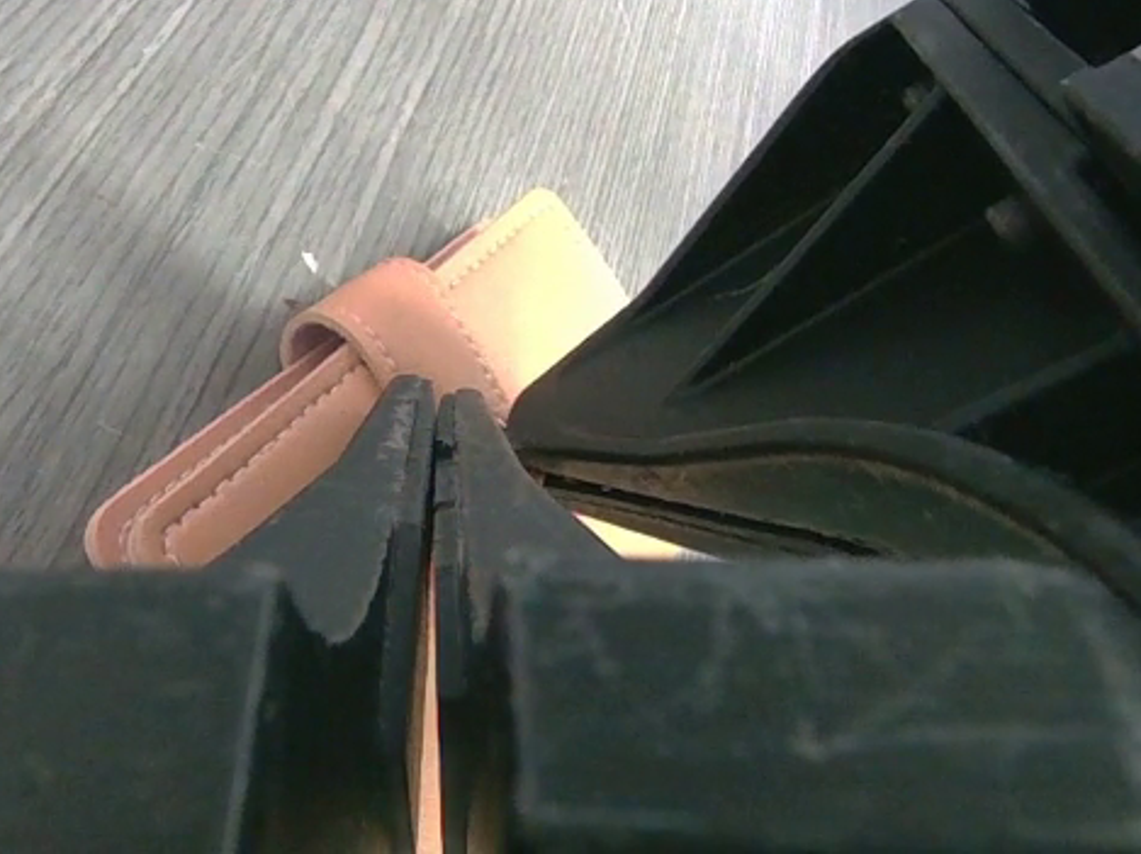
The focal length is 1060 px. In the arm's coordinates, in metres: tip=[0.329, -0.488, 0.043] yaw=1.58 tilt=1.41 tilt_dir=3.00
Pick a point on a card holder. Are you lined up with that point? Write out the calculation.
Card holder: at (229, 470)
Where the gripper would land if lowered straight down: (427, 402)
Offset right in the image ≈ -0.026 m
Offset up in the image ≈ -0.014 m
Image right, in the arm's axes = (cos(yaw), sin(yaw)) = (cos(1.58), sin(1.58)) = (-0.009, 1.000)
Image up, in the arm's axes = (-sin(yaw), cos(yaw)) = (-1.000, -0.009)
Move = offset right × image right + offset up × image up = -0.026 × (-0.009, 1.000) + (-0.014) × (-1.000, -0.009) = (0.014, -0.026) m
Target = tip + move = (0.329, -0.488) + (0.014, -0.026) = (0.343, -0.514) m
Length of the move = √(0.014² + (-0.026)²) = 0.030 m
Lined up (within 0.02 m)? 0.030 ≥ 0.02, so no
